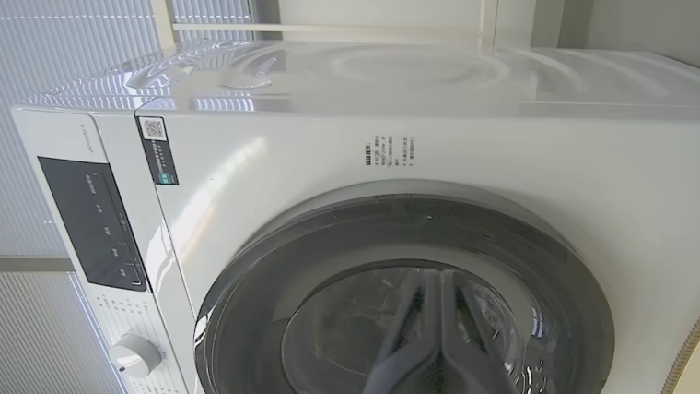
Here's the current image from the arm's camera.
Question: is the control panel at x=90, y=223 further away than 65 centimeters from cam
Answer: no

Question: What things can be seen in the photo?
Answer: A white front-loading washing machine, ribbed blind-like panels behind it, a ridged hose-like item at the right edge, and dark gripper fingers at the bottom.

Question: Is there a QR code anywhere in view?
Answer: Yes, there is a QR code on a dark sticker.

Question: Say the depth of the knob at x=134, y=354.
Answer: 55.4 centimeters

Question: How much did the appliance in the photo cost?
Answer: I can't tell its price from the photo.

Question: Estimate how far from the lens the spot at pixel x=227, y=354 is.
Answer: 48.9 centimeters

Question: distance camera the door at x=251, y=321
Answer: 48.0 centimeters

